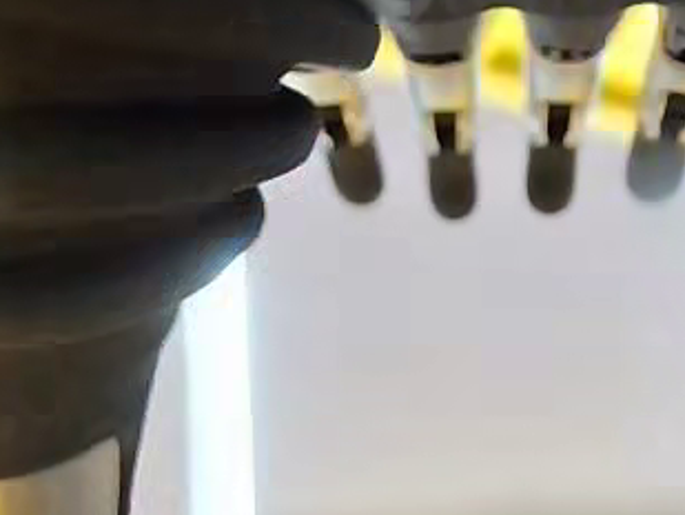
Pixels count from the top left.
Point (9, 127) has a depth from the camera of 5.5 cm.
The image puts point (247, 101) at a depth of 6.9 cm.
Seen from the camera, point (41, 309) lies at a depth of 7.6 cm.
